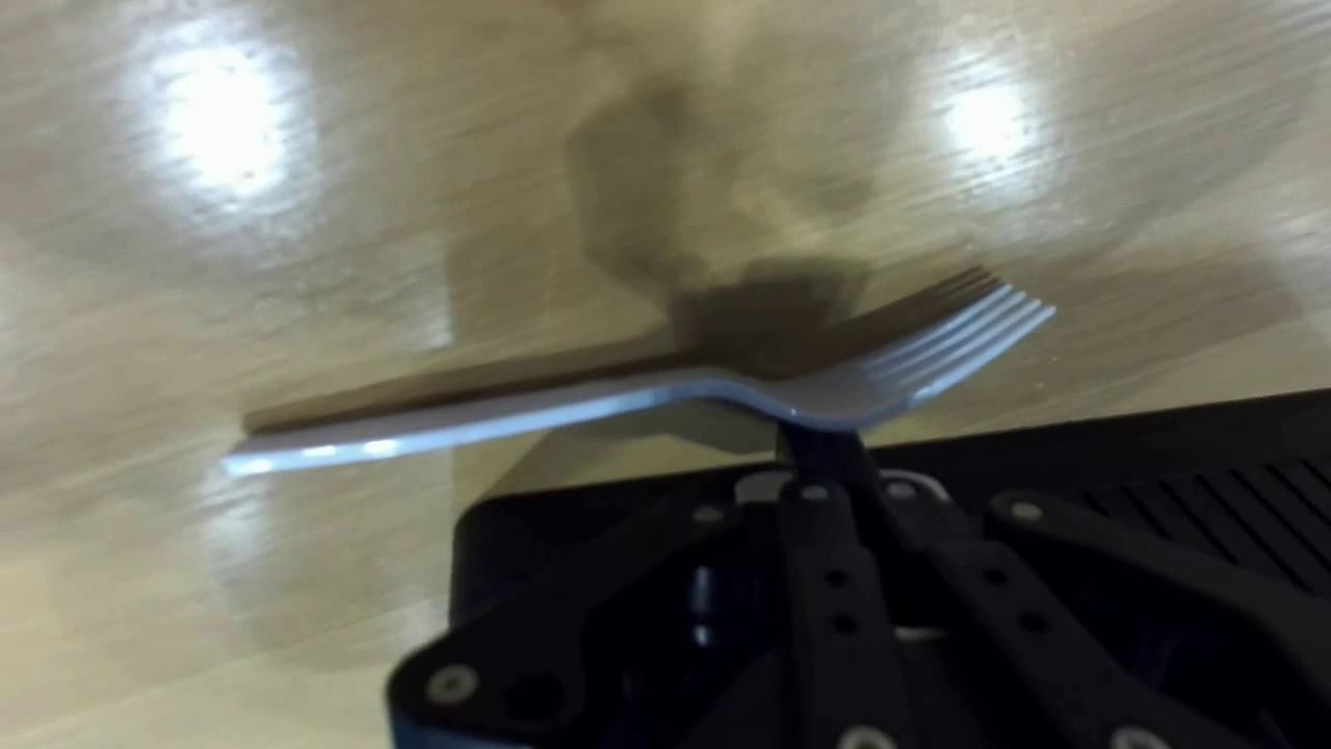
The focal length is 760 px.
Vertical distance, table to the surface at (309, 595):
0.0 centimeters.
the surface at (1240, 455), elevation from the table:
1.7 centimeters.
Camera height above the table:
11.6 centimeters.
